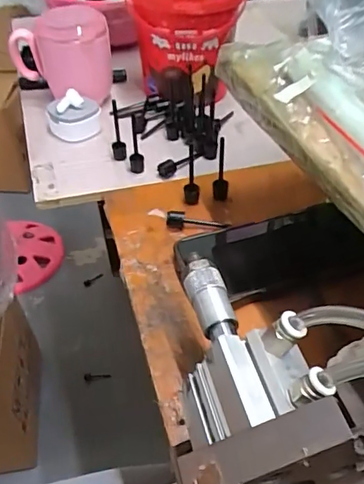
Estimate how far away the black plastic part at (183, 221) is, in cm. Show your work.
Edges: (165, 214), (228, 227)
Real span ~ 5.8 cm
Apparent span = sqrt((228 - 165)**2 + (227 - 214)**2) = 64 px
Focal length ~ 470 px
Distance = focal length * real span / apparent span = 470 * 5.8 / 64 = 42.6 cm
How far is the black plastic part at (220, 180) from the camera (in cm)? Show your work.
Edges: (220, 137), (220, 202)
Real span ~ 6.1 cm
Apparent span = 202 - 137 = 65 px
Distance = focal length * real span / apparent span = 470 * 6.1 / 65 = 44.1 cm
